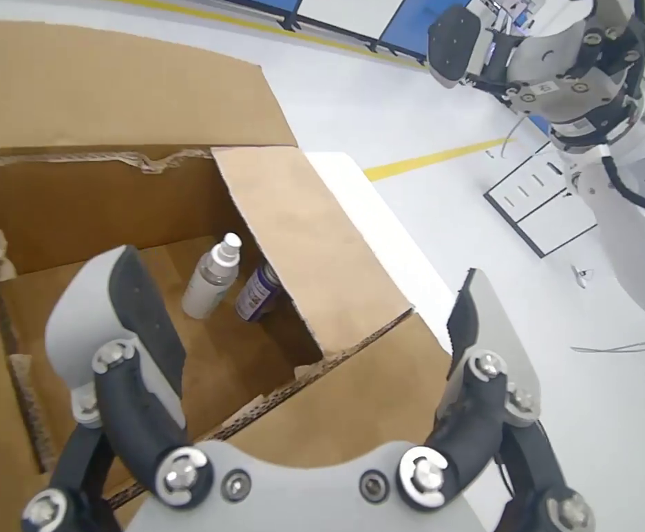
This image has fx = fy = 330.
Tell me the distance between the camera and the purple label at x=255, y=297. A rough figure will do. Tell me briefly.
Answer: About 0.4 meters from the camera.
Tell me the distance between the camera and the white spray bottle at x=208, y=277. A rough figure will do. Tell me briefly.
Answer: About 0.3 meters from the camera.
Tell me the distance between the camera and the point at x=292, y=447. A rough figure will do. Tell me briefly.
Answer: About 0.2 meters from the camera.
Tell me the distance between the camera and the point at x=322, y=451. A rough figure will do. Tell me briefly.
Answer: About 0.2 meters from the camera.
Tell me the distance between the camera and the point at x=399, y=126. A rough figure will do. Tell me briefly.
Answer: About 2.6 meters from the camera.
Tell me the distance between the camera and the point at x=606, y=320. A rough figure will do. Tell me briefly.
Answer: About 2.6 meters from the camera.
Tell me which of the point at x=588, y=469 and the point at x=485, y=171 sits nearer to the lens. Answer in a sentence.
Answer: The point at x=588, y=469 sits closer.
